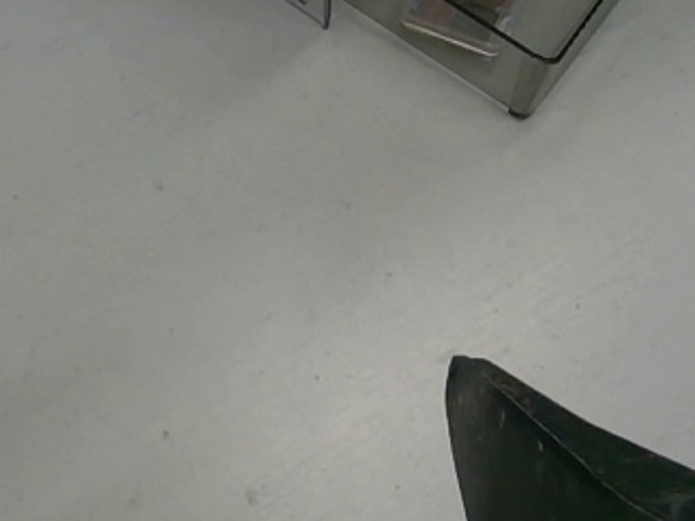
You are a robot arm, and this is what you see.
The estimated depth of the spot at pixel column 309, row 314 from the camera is 37.3cm.
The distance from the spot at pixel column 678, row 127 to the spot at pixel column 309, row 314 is 19.6cm.
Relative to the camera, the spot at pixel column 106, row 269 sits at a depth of 37.7cm.
